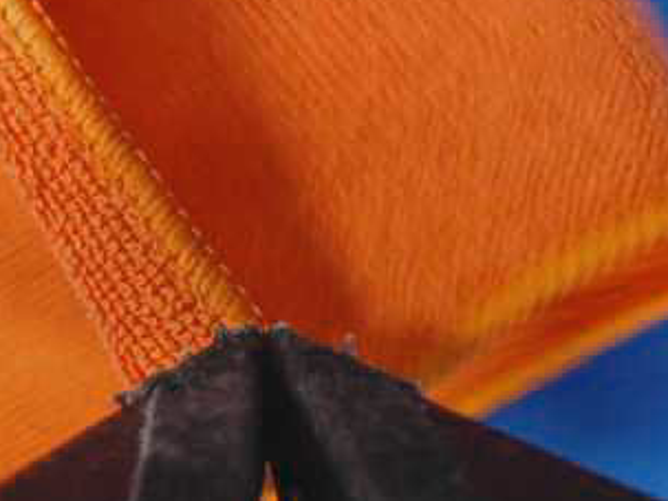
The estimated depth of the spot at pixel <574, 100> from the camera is 0.22 meters.
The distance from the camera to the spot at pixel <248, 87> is 0.23 meters.
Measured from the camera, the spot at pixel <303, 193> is 0.22 meters away.
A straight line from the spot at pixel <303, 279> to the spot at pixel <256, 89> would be 0.03 meters long.
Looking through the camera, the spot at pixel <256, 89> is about 0.23 meters away.
